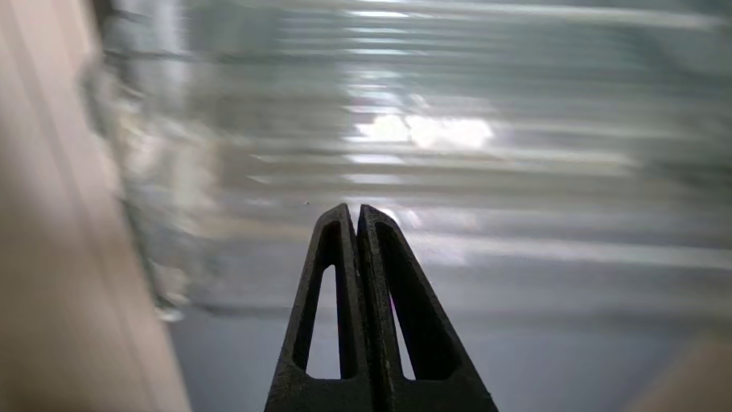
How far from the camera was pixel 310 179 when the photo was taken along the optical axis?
461 mm

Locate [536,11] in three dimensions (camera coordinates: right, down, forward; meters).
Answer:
(0.142, -0.163, 0.463)

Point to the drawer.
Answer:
(437, 132)

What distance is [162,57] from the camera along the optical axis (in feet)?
1.436

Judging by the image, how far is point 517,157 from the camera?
18.75 inches

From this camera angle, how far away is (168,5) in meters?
0.421

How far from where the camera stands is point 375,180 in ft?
1.525

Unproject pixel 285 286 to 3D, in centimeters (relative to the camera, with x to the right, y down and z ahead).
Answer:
(-8.3, 8.2, 51.3)

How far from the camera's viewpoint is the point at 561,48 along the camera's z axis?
18.27 inches

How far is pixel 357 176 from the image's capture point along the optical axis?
0.466 meters

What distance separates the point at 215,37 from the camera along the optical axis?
0.443 metres
